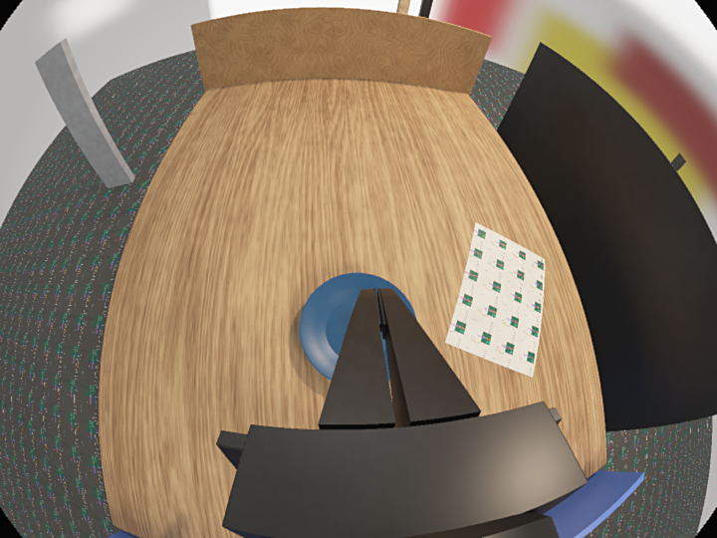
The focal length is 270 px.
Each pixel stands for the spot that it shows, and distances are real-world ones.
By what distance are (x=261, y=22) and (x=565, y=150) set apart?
3.902 feet

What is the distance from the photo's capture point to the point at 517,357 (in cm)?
43.8

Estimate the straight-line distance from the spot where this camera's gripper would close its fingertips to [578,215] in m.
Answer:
0.981

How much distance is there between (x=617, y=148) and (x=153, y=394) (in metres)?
1.320

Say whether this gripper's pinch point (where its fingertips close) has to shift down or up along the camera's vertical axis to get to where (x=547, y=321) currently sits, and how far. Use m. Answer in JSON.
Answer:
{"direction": "down", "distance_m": 0.100}

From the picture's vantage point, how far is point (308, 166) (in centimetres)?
60.0

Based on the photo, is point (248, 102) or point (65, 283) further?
point (65, 283)

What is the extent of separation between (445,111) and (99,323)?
1898mm

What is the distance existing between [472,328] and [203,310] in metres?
0.492

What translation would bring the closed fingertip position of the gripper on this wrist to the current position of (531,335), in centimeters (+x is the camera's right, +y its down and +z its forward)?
(34.6, 12.2, 30.7)

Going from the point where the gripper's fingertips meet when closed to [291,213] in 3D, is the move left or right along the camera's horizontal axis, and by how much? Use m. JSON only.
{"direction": "left", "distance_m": 0.149}

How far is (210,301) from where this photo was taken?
0.431m

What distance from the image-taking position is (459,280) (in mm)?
501

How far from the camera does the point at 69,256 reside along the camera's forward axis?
104.6 centimetres

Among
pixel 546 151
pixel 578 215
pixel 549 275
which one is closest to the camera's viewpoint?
pixel 549 275

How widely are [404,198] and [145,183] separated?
1.784m

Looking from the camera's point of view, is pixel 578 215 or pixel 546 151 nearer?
pixel 578 215

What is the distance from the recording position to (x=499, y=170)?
68.5cm

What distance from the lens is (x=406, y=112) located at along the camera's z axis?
0.770 metres

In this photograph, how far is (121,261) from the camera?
1.440 feet

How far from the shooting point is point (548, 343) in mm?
456

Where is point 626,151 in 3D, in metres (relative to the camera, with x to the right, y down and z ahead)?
(0.813, -0.354, 0.459)

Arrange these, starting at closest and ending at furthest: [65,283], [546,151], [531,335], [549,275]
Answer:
1. [531,335]
2. [549,275]
3. [546,151]
4. [65,283]

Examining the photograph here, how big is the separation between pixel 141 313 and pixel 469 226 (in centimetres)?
72.0

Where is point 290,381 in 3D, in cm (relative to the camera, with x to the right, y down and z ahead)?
(-10.8, 17.7, 38.9)

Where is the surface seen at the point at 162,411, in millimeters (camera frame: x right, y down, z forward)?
(-337, 246, 328)

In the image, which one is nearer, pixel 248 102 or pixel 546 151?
pixel 248 102
